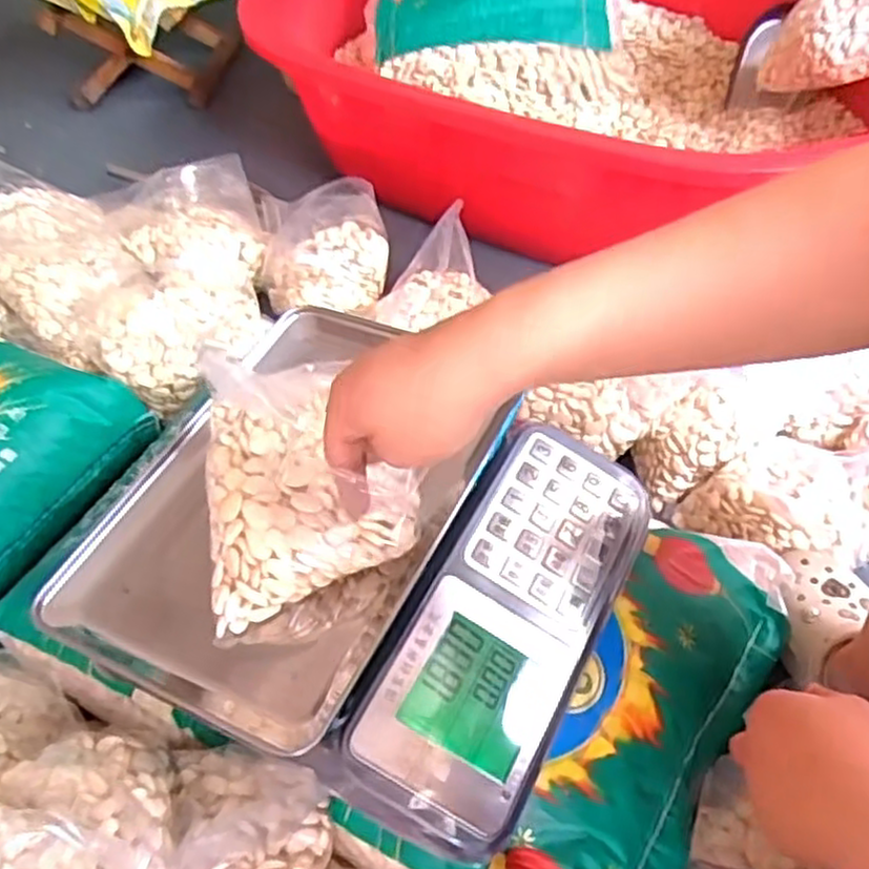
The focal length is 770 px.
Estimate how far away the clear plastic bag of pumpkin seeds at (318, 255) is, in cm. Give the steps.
Endpoints: (341, 178), (341, 313)
Actual span ~ 17.0 cm
Span in pixels = 313 - 178 = 135 px
Distance from the camera = focal length * actual span / span in pixels = 770 * 17.0 / 135 = 97.0 cm
